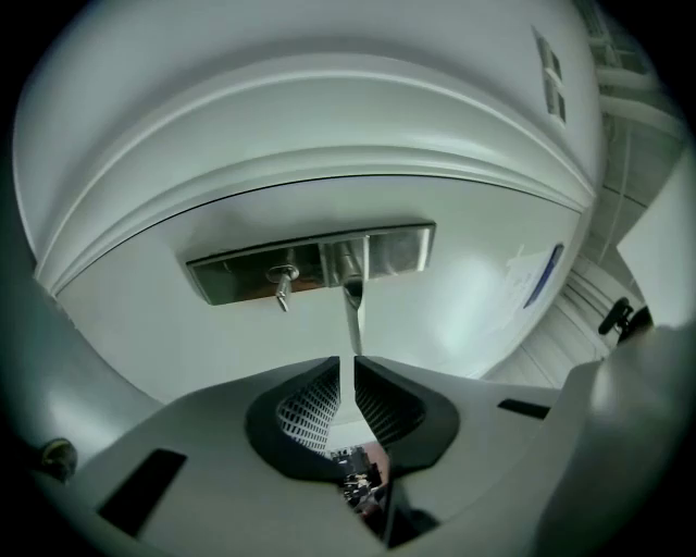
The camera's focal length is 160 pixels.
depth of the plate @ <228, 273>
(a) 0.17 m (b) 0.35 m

(a) 0.17 m

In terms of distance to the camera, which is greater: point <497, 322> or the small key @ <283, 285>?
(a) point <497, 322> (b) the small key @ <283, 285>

(a) point <497, 322>

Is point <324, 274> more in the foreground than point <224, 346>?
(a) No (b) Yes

(b) Yes

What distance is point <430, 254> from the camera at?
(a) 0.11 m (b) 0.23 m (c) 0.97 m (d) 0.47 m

(b) 0.23 m

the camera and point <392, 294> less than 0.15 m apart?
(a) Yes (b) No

(b) No

